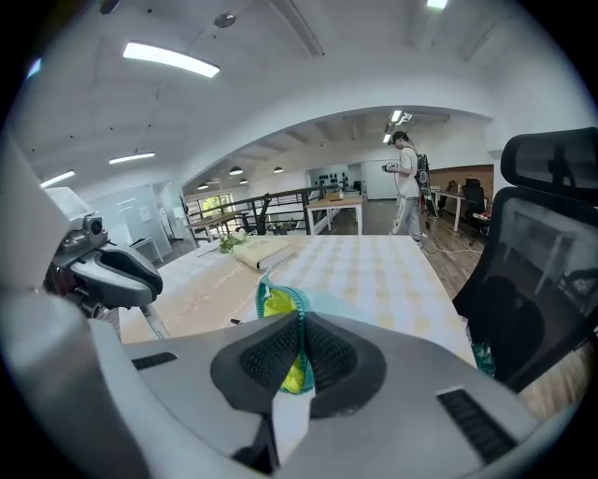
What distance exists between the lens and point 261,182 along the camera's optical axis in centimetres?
469.3

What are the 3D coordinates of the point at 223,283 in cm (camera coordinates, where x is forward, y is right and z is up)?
(40.7, -25.4, -13.0)

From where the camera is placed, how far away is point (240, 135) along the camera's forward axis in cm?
244.9

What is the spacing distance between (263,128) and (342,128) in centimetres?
291.0

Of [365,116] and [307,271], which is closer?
[307,271]

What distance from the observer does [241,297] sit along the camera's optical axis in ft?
1.091

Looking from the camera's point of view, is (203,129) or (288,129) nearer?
(288,129)

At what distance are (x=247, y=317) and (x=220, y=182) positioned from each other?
223.30 inches

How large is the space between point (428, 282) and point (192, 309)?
0.601 m

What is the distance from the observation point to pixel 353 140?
4.010 metres

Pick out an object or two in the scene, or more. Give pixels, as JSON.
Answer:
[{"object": "teal pencil pouch", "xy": [276, 306]}]

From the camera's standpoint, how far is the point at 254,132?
2338mm

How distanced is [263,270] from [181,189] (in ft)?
18.693

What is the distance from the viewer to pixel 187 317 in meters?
0.271

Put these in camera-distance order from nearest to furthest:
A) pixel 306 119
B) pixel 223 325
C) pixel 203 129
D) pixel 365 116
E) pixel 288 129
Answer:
pixel 223 325, pixel 306 119, pixel 288 129, pixel 203 129, pixel 365 116

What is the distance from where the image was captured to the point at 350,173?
14.429 feet

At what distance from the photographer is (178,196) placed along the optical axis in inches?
155.45

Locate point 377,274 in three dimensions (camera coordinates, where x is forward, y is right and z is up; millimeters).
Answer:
(339, 192, -84)
